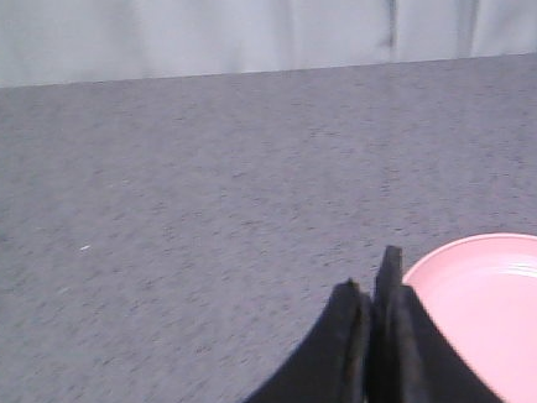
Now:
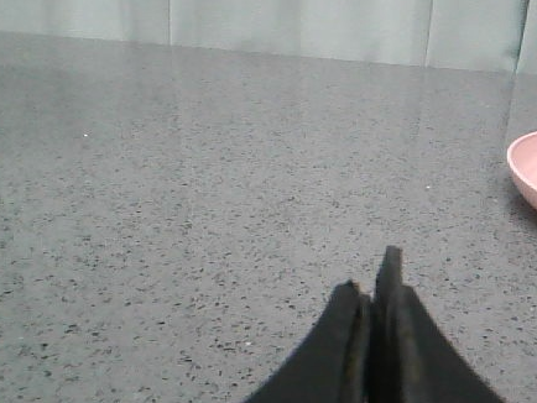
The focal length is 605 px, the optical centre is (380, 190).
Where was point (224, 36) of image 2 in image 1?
[56, 70]
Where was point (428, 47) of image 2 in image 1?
[294, 48]
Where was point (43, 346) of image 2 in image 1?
out of view
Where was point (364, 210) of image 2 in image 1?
out of view
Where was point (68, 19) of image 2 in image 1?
out of view
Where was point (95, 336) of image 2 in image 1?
out of view
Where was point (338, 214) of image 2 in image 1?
out of view
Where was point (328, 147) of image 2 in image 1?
[196, 300]
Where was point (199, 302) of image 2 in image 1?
out of view
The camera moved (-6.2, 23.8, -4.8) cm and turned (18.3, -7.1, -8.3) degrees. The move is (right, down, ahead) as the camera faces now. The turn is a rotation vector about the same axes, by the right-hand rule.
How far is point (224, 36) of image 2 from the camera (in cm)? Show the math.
Match in image 1: (56, 70)
Lens distortion: small
With the camera's turn undone = (56, 70) rotated by (-18.3, 7.1, 8.3) degrees = (158, 229)
Disparity in y = 229 − 36 = 193 px
Pixels from centre = 229 − 190 = 39 px
Depth = (focal length × move down − pixels from centre × move ahead) ÷ disparity = (605 × 23.8 − 39 × (-4.8)) ÷ 193 = (14399 − (-187.2)) ÷ 193 = 14586.2 ÷ 193 = 75.6 cm
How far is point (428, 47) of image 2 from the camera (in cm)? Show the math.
Match in image 1: (294, 48)
Lens distortion: small
With the camera's turn undone = (294, 48) rotated by (-18.3, 7.1, 8.3) degrees = (378, 239)
Disparity in y = 239 − 47 = 192 px
Pixels from centre = 239 − 190 = 49 px
Depth = (focal length × move down − pixels from centre × move ahead) ÷ disparity = (605 × 23.8 − 49 × (-4.8)) ÷ 192 = (14399 − (-235.2)) ÷ 192 = 14634.2 ÷ 192 = 76.2 cm
